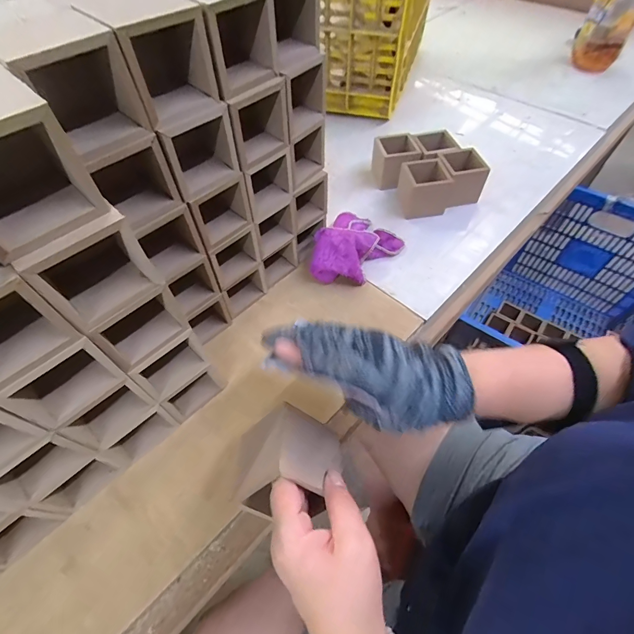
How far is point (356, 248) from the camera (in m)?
0.47
